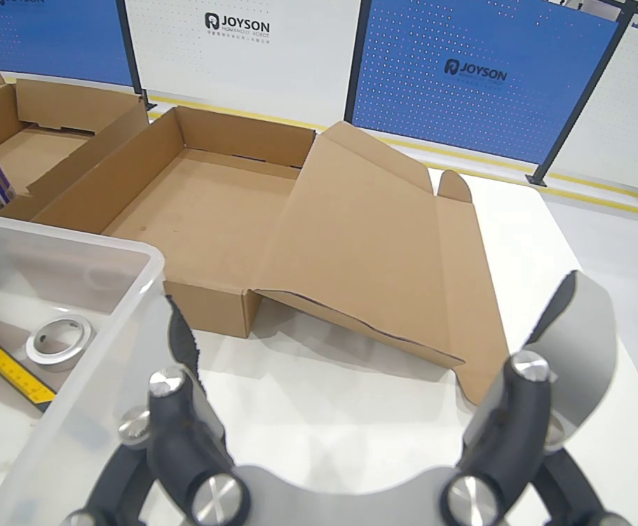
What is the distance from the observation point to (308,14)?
201.8 cm

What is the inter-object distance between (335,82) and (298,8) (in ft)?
1.513

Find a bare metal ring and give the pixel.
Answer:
[59,342]

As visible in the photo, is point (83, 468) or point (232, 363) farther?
point (232, 363)

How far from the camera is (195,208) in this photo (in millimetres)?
447

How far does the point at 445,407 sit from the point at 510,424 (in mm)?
248

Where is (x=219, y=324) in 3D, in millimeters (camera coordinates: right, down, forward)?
(-90, 56, 312)

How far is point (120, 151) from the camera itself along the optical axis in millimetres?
416

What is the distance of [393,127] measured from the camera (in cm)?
237.8

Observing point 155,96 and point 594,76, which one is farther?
point 155,96

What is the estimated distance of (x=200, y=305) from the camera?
29.8 cm

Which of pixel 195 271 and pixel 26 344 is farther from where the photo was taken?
pixel 195 271

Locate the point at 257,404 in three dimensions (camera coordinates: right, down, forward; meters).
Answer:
(-0.050, 0.117, 0.277)

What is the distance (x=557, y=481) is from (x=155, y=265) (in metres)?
0.252

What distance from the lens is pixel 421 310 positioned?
0.334 metres

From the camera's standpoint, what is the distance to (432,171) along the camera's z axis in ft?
1.834

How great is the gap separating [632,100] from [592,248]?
1056 mm

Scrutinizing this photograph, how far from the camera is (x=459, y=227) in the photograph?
469 millimetres
